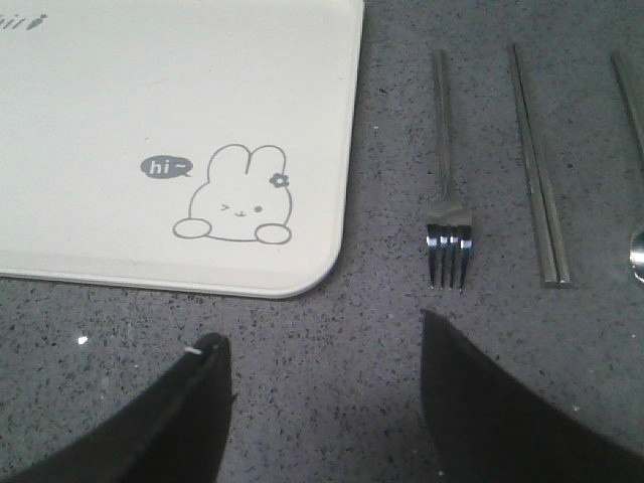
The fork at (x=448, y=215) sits 7 inches from the gripper's fingertips.
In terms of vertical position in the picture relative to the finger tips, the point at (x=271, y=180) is further up.
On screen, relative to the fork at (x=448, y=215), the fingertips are lower.
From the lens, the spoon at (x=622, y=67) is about 13 inches away.
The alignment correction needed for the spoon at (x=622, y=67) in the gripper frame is 8 inches right and 2 inches up.
